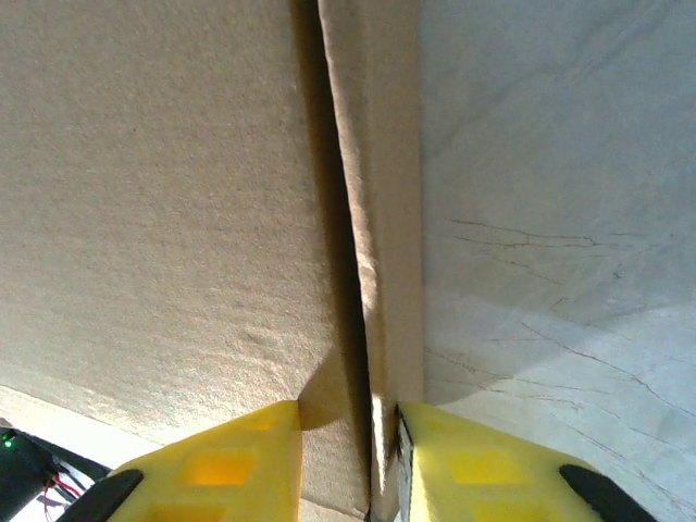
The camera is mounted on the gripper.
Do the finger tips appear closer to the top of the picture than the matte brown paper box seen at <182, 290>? No.
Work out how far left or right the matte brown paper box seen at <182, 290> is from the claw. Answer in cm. Compared with the fingertips, the matte brown paper box seen at <182, 290> sits off to the side by 4.1 cm to the left.
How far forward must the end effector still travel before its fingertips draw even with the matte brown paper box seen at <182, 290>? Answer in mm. To be level with the matte brown paper box seen at <182, 290>, the gripper must still advance 23 mm.
